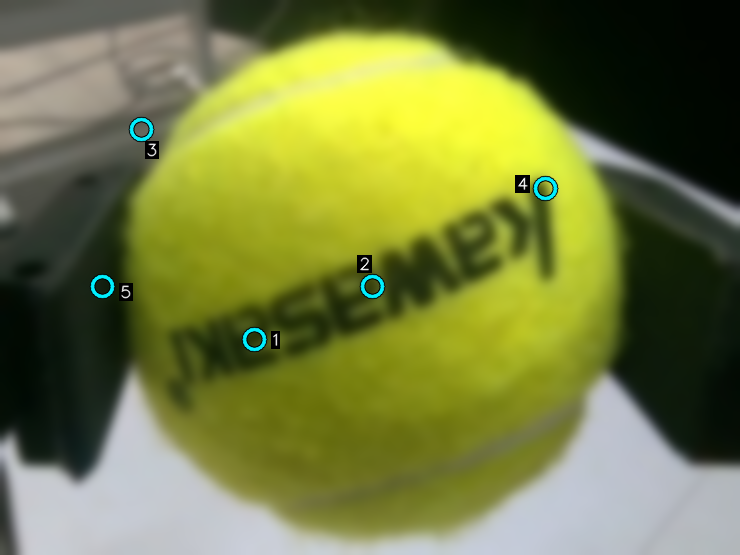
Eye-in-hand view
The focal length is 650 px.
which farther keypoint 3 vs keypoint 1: keypoint 3
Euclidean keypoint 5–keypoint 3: 195.5 centimetres
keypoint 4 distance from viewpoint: 6.3 centimetres
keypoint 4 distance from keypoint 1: 3.1 centimetres
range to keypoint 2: 5.7 centimetres
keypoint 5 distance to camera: 7.5 centimetres
